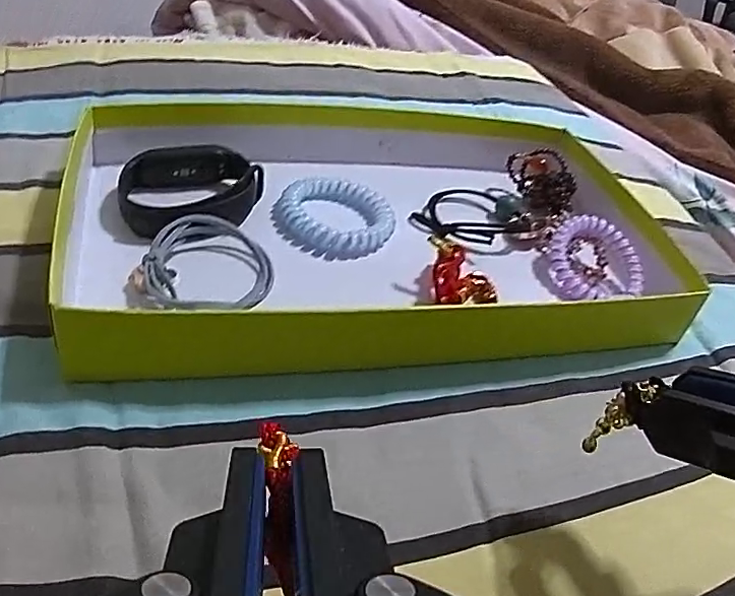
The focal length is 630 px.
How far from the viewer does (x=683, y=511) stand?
0.209 metres

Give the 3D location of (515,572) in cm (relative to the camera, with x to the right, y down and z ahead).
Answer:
(4.8, 8.4, 17.8)

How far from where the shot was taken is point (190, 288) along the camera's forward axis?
0.236 m

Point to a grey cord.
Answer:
(202, 264)

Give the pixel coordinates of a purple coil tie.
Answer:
(592, 256)

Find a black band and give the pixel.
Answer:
[188,187]

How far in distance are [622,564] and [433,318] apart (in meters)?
0.109

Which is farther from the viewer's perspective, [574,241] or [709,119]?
[709,119]

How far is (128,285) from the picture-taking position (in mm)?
231

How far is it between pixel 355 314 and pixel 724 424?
11.9 centimetres

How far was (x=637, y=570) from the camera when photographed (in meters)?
0.186

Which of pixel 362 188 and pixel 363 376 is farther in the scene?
pixel 362 188

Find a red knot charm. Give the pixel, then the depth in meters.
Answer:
(454,284), 0.254 meters

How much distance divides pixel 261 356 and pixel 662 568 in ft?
0.526

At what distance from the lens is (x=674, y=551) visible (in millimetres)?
194

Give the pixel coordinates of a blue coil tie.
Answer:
(331, 215)

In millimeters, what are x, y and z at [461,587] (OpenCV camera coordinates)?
(30, 85, 171)

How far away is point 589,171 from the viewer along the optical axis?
348 millimetres

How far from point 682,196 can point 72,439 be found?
54.3cm

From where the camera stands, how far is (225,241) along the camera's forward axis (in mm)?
262

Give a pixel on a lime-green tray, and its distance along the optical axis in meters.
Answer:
(371,347), 0.218 meters

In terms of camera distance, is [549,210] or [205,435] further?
[549,210]

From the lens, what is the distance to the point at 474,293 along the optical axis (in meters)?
0.266
